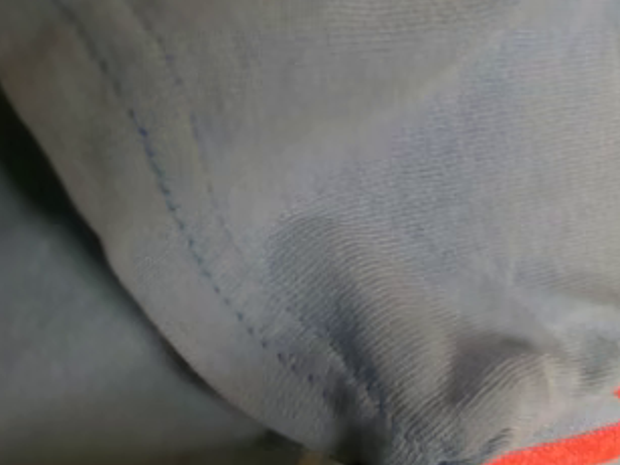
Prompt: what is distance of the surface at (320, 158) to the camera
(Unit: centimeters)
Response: 9.3

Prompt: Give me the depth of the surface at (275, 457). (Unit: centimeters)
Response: 10.0

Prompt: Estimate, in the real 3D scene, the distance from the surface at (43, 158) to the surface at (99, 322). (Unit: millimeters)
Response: 22

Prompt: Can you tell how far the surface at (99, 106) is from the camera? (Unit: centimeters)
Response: 8.3

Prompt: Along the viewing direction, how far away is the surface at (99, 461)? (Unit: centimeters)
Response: 9.1

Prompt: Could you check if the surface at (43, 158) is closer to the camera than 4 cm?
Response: Nope.

